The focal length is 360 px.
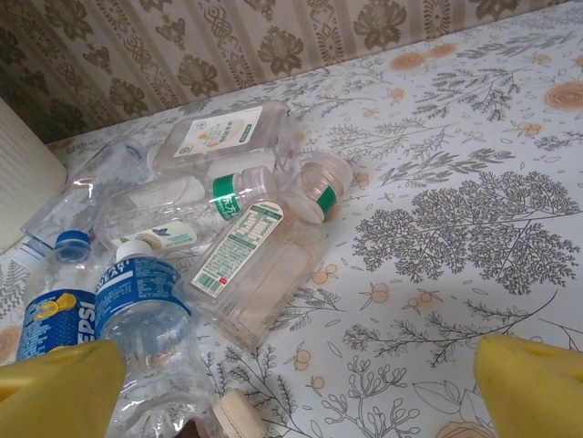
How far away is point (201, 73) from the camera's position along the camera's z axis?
55.3 cm

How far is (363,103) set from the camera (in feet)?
1.315

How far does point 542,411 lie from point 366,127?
0.329 metres

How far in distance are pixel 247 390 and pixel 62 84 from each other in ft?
2.022

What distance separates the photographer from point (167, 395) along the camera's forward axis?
199mm

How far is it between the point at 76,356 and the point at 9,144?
48.3 centimetres

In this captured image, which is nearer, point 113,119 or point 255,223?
point 255,223

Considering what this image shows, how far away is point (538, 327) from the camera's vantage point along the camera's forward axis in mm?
201

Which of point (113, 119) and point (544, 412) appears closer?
point (544, 412)

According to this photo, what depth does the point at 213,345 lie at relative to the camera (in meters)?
0.265

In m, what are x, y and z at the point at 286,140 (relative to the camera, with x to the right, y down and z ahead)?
(-0.008, -0.077, 0.351)

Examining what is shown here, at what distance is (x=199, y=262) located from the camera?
0.245 m

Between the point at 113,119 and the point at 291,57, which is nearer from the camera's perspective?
the point at 291,57

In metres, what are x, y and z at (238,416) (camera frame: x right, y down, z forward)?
(-0.031, 0.109, 0.194)

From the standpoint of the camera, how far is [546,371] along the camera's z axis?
0.228ft

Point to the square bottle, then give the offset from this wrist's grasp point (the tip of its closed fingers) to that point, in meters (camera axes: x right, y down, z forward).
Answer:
(248, 260), offset (-0.031, -0.009, 0.136)

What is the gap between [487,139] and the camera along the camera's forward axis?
1.002ft

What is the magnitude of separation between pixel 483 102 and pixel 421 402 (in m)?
0.278
